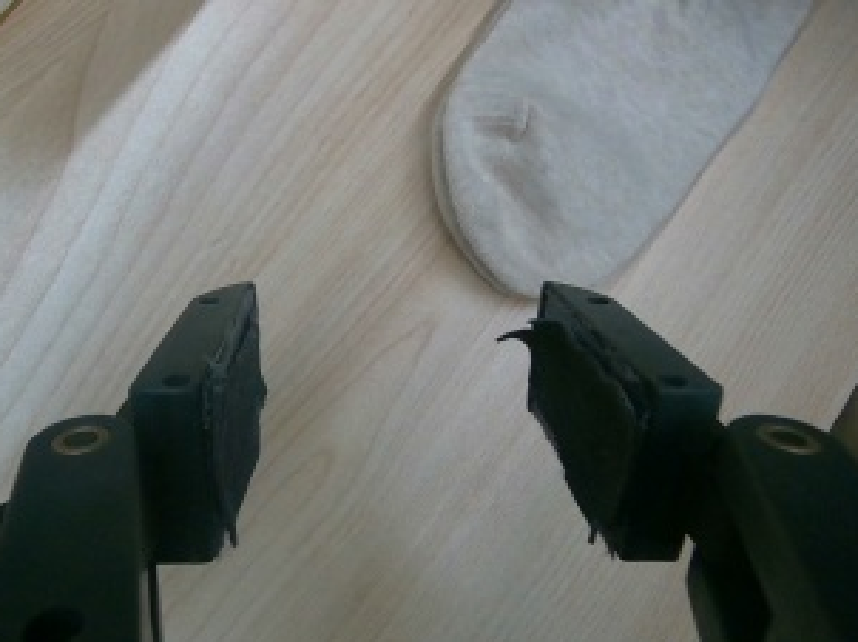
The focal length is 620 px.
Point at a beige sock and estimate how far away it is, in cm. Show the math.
Pixel: (603, 92)
Opposite edges: (485, 35), (697, 173)
Size in the image = √((697 - 485)² + (173 - 35)²) = 253 px
True size ≈ 8.2 cm
Depth = focal length × true size / size in the image = 620 × 8.2 / 253 = 20.1 cm
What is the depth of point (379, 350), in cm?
18.3
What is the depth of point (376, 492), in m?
0.179
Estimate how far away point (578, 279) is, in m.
0.192
